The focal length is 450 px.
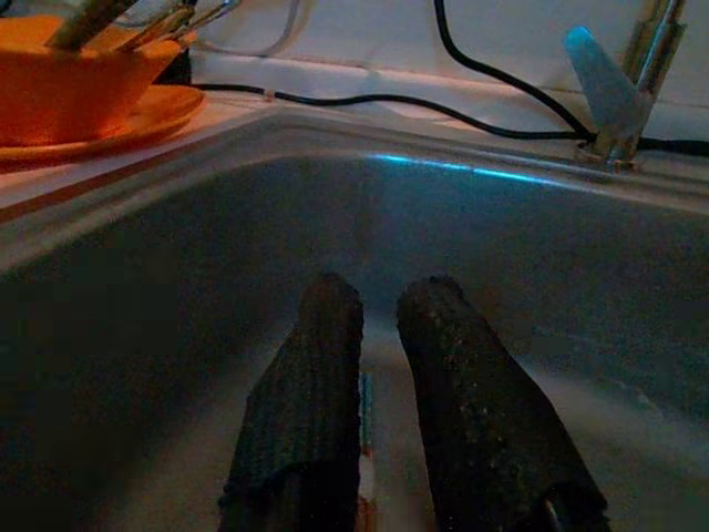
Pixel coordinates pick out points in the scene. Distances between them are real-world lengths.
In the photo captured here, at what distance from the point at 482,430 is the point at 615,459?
1.074 feet

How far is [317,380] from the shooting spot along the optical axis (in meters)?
0.065

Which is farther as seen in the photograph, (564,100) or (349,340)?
(564,100)

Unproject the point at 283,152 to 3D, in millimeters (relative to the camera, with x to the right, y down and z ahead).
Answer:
(-50, -77, 313)

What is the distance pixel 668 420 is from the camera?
1.040 feet

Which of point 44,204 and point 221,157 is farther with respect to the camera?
point 221,157

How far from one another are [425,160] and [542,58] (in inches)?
5.21

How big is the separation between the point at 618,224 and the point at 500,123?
0.126 metres

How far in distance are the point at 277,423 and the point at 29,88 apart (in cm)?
25.5

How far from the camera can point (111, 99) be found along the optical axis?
263 mm

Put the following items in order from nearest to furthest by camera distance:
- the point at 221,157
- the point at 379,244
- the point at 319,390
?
the point at 319,390, the point at 221,157, the point at 379,244

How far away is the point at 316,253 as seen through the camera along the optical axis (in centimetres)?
33.7

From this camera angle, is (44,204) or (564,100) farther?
(564,100)

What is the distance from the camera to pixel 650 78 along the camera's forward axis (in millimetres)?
285

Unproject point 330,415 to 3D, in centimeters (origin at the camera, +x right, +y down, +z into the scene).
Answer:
(-0.3, 2.1, 6.1)

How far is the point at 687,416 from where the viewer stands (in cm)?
31.3

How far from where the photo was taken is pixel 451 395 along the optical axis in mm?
66

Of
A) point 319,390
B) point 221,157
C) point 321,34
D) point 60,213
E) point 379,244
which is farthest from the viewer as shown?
point 321,34

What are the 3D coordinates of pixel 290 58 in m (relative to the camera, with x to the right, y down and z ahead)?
(-0.059, -0.194, 0.421)

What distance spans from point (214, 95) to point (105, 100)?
0.175 m

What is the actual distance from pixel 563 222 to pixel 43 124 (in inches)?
12.79

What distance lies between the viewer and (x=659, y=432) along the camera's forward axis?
31.7 centimetres

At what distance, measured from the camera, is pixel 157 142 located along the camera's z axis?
300mm
